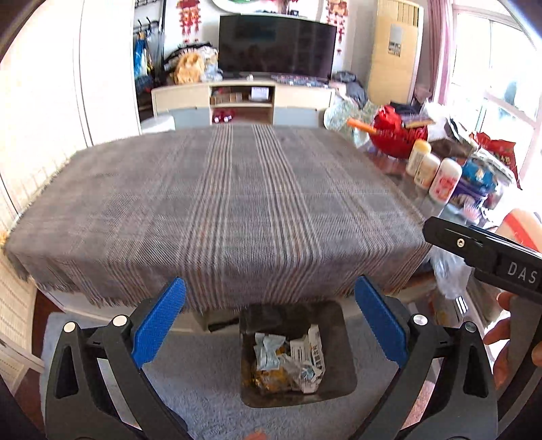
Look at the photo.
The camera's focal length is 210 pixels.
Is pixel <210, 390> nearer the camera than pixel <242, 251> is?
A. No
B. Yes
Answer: A
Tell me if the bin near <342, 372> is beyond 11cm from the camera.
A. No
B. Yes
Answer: B
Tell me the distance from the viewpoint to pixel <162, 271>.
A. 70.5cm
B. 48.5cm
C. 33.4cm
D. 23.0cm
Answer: D
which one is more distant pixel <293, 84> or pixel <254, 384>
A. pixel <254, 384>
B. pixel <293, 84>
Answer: B
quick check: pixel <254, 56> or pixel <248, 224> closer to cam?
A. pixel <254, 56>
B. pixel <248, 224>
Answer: B
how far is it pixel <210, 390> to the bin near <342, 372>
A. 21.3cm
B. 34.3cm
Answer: B
